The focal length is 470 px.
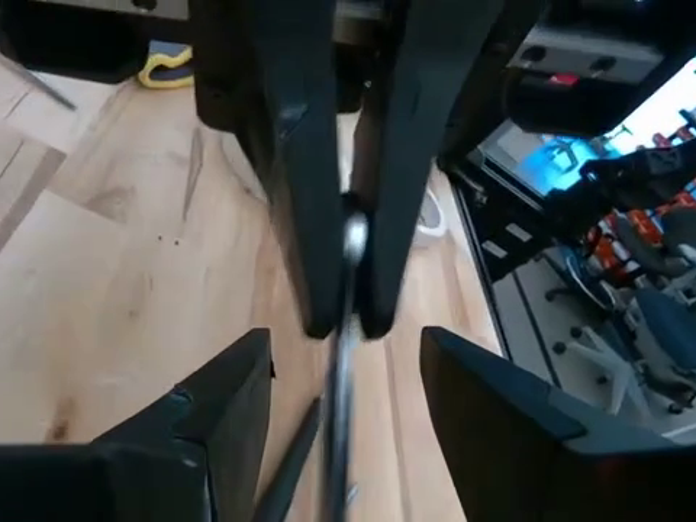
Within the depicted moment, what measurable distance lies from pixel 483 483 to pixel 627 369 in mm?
2983

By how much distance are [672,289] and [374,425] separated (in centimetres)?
310.0

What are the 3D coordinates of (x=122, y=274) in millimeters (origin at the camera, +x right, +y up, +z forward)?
(-109, -7, 218)

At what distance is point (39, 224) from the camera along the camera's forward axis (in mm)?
205

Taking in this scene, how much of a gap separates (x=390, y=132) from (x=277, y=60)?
0.024 m

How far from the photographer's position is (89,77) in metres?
0.126

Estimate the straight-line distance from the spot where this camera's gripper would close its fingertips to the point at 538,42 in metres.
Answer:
0.091

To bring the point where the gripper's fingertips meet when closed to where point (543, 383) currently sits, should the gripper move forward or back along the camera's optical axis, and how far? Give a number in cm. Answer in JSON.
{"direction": "back", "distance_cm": 3.3}

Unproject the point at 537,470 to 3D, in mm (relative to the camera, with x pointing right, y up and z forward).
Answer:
(25, -28, 64)

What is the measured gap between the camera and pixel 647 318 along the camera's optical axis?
2461mm

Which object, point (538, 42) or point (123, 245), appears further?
point (123, 245)

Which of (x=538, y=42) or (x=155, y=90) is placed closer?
(x=538, y=42)

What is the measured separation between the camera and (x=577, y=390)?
2.477 metres

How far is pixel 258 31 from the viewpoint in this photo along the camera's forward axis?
0.273 feet

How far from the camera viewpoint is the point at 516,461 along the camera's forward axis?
0.068 metres

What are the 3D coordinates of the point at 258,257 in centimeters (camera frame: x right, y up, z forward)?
(-5.6, 0.2, 28.8)

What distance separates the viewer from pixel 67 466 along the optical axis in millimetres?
33

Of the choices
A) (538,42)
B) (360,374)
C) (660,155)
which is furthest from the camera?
(660,155)

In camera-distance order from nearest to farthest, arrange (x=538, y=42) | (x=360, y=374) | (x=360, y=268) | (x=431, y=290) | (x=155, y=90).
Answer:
(x=360, y=268)
(x=538, y=42)
(x=360, y=374)
(x=155, y=90)
(x=431, y=290)

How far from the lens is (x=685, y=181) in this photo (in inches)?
26.16

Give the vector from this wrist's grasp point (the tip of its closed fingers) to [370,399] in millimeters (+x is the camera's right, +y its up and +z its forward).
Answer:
(13, -61, 168)

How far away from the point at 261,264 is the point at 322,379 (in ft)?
0.257

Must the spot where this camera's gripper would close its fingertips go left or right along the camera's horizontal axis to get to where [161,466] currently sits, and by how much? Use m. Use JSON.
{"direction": "left", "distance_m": 0.018}

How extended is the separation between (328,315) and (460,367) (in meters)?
0.025

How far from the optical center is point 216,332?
235mm

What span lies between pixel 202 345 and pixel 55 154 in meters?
0.128

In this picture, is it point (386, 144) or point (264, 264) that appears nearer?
point (386, 144)
